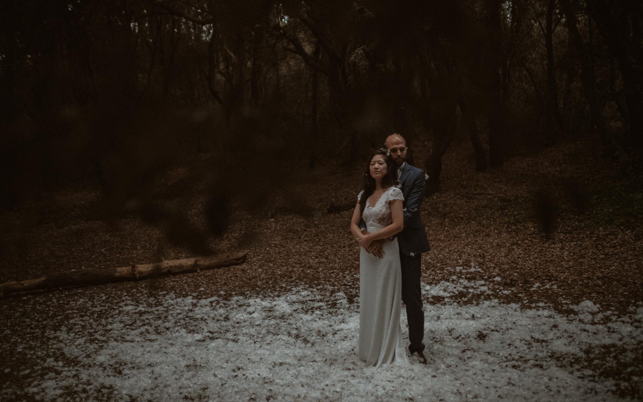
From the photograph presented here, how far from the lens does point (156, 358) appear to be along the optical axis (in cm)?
371

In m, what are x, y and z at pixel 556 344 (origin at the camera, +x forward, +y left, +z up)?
(3.59, -1.84, -1.13)

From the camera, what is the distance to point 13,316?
5.14 meters

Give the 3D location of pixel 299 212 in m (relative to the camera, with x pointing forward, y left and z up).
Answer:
(1.03, 0.05, -0.03)

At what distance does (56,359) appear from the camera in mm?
3826

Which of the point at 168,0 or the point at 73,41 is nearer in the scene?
the point at 73,41

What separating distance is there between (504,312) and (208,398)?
115 inches

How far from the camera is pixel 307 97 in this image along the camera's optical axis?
1.09m

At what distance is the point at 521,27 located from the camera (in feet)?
4.19

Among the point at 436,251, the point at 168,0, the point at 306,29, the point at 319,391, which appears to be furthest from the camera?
the point at 436,251

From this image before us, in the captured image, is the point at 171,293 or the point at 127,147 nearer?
the point at 127,147

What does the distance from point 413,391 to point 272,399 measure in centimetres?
90

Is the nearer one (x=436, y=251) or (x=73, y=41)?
(x=73, y=41)

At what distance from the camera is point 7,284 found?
5812mm

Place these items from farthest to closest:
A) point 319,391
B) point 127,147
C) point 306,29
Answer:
point 319,391 → point 306,29 → point 127,147

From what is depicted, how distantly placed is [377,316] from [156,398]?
1.55m

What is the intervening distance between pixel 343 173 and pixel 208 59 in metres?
0.46

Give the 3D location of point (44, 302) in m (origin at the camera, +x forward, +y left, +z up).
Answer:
(5.57, 3.38, -1.23)

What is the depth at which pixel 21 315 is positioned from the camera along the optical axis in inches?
203

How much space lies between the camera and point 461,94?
935mm

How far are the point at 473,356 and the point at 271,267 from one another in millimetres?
3946

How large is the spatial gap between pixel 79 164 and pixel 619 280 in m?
5.80

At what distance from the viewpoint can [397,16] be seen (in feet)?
3.07
